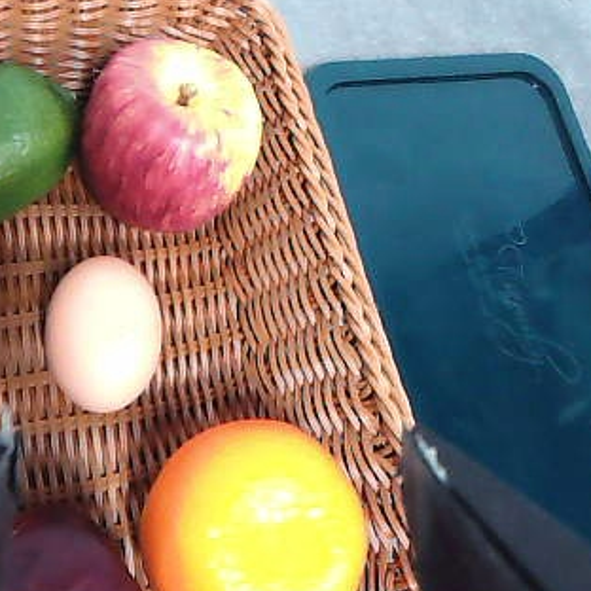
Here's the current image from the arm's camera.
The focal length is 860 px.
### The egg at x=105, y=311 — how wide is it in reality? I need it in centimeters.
4.2 centimeters.

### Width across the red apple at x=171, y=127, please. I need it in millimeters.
69 millimeters.

